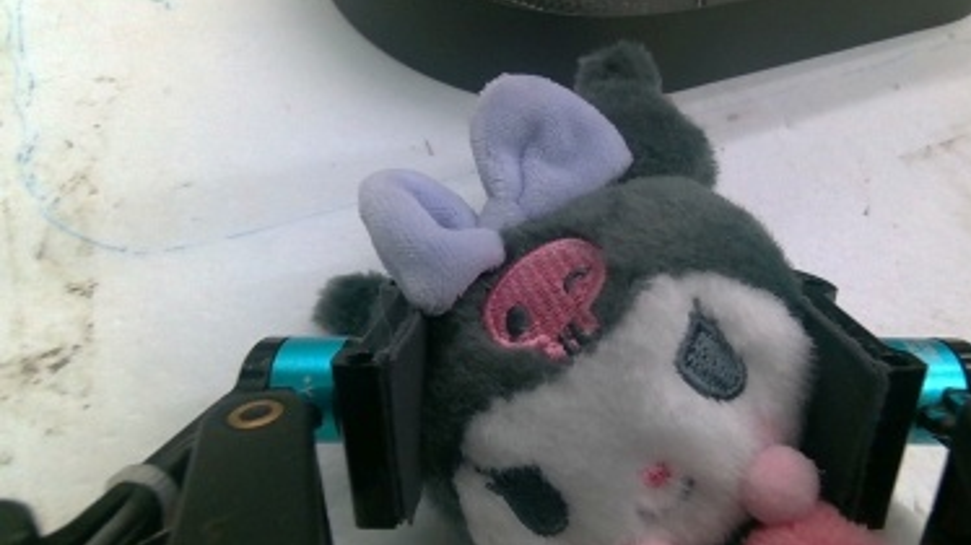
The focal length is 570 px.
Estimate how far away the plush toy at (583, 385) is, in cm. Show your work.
Physical size ≈ 6.0 cm
Edge pixels: (424, 442), (805, 307)
Size in pixels = √((805 − 424)² + (442 − 307)²) = 404 px
Distance from the camera = focal length × physical size ÷ size in pixels = 570 × 6.0 ÷ 404 = 8.5 cm
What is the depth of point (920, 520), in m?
0.103
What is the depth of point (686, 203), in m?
0.083
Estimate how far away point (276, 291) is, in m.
0.125
